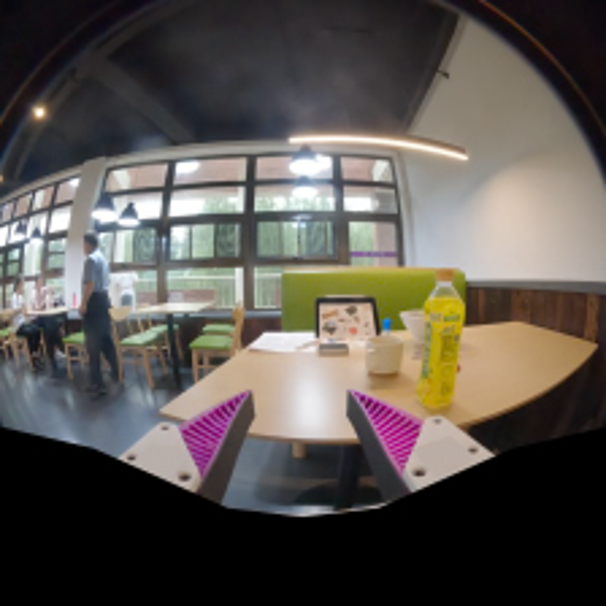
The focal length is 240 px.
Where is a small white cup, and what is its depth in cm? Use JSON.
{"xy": [385, 353], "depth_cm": 46.4}
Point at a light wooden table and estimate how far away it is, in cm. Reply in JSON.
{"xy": [298, 393], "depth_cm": 40.6}
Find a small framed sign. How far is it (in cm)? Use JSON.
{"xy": [347, 320], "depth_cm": 90.2}
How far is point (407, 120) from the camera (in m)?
2.13
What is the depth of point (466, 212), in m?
1.60
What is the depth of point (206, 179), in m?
3.07
